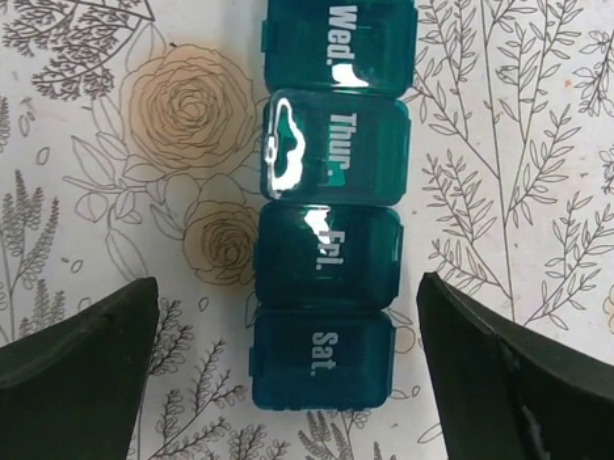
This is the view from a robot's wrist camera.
Tell me the width of the organiser at pixel (335, 146) in the real world. A rough figure will do.
approx. 38 millimeters
Where along the depth axis is the organiser at pixel (335, 146), counting from the camera? A rough figure will do.
approx. 134 millimeters
